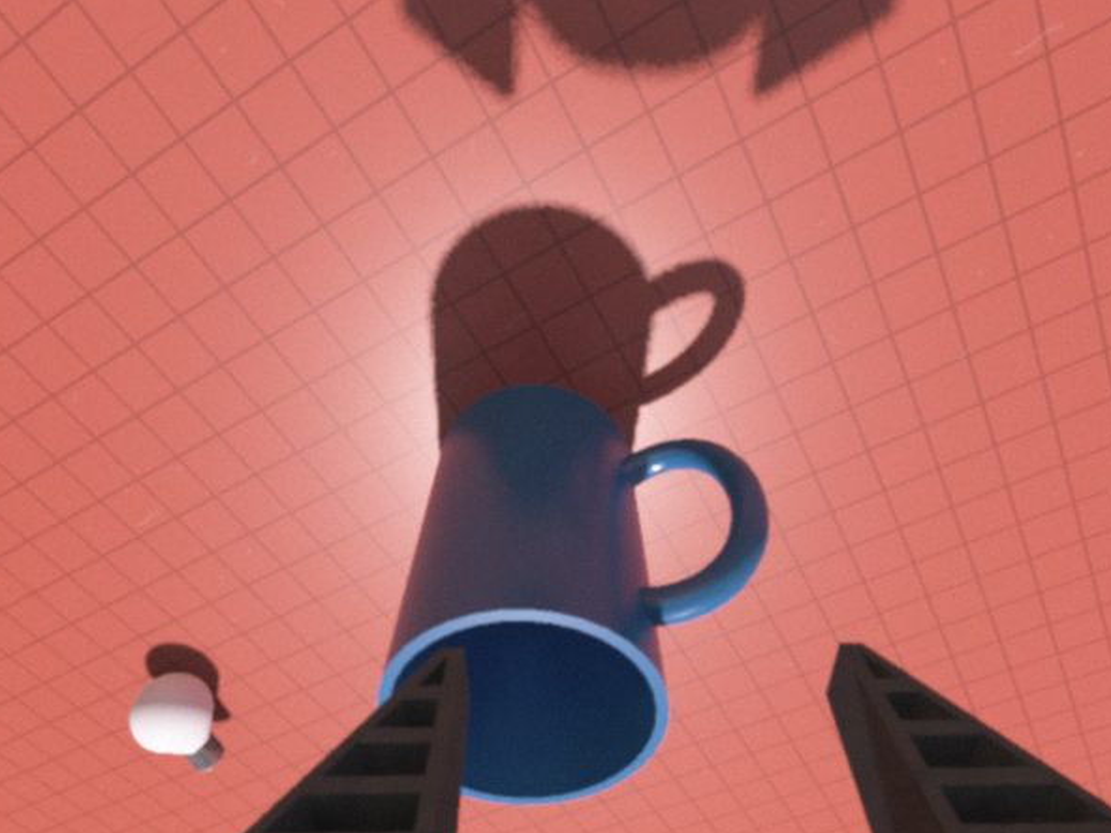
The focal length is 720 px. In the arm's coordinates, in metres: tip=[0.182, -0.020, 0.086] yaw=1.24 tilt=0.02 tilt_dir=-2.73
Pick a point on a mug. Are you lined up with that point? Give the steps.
Mug: at (564, 561)
Where the gripper would land: (603, 342)
Error right in the picture ≈ -0.013 m
Error up in the picture ≈ -0.016 m
Picture right, in the arm's axes = (cos(yaw), sin(yaw)) = (cos(1.24), sin(1.24)) = (0.325, 0.946)
Picture up, in the arm's axes = (-sin(yaw), cos(yaw)) = (-0.946, 0.325)
Move = error right * picture right + error up * picture up = -0.013 * (0.325, 0.946) + (-0.016) * (-0.946, 0.325) = (0.011, -0.017) m
Goal = tip + move = (0.182, -0.020) + (0.011, -0.017) = (0.193, -0.037) m
Length of the move = sqrt(0.011^2 + (-0.017)^2) = 0.02025 m
Lined up (within 0.02 m)? 0.02025 >= 0.02, so no
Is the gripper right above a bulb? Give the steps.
Bulb: at (177, 719)
Where the gripper would land: (603, 342)
Error right in the picture ≈ -0.172 m
Error up in the picture ≈ -0.152 m
Picture right, in the arm's axes = (cos(yaw), sin(yaw)) = (cos(1.24), sin(1.24)) = (0.325, 0.946)
Picture up, in the arm's axes = (-sin(yaw), cos(yaw)) = (-0.946, 0.325)
Move = error right * picture right + error up * picture up = -0.172 * (0.325, 0.946) + (-0.152) * (-0.946, 0.325) = (0.088, -0.212) m
Goal = tip + move = (0.182, -0.020) + (0.088, -0.212) = (0.270, -0.232) m
Length of the move = sqrt(0.088^2 + (-0.212)^2) = 0.230 m
Lined up (within 0.02 m)? 0.230 >= 0.02, so no
